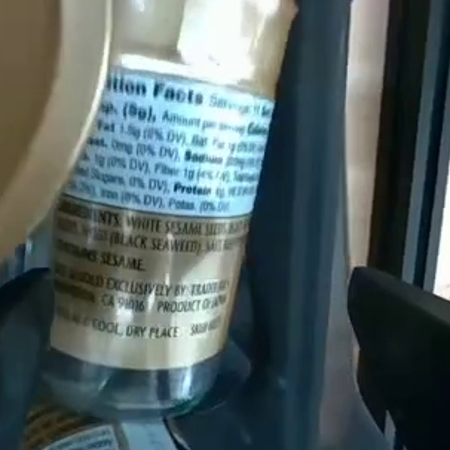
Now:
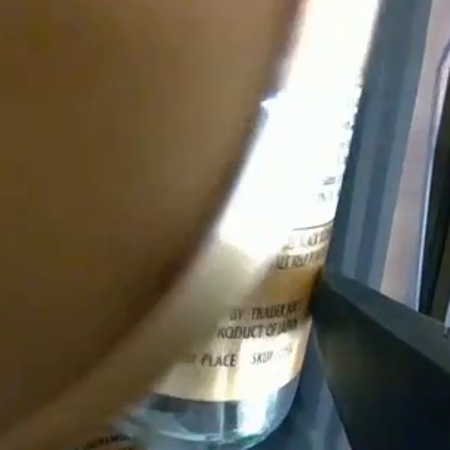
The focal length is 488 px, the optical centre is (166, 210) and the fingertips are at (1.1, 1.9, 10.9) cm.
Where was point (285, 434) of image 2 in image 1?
[255, 381]
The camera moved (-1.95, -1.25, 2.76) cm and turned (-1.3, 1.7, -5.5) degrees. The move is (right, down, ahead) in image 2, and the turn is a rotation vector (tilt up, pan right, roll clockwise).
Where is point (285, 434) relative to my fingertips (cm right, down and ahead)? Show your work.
Match in image 1: (255, 381)
Lens distortion: small
Corrected for the turn = (255, 381) rotated by (1.3, -1.7, 5.5) degrees = (223, 375)
Disparity in x = 223 - 285 = -62 px
Pixels from centre = 223 - 166 = 57 px
Depth = (focal length × move right - pixels from centre × move ahead) / disparity = (488 × (-1.95) - 57 × 2.76) / (-62) = (-951.6 - 157.32) / (-62) = -1108.92 / (-62) = 17.9 cm
Right of the camera = (x - centre x) × depth / focal length = (285 - 166) × 17.9 / 488 = 4.4 cm
Down from the camera = (y - centre y) × depth / focal length = (434 - 210) × 17.9 / 488 = 8.2 cm
Offset = (right, down, depth) - fingertips = (4.4, 8.2, 17.9) - (1.1, 1.9, 10.9) = (3.3, 6.3, 7.0) cm
Between the fingers? no
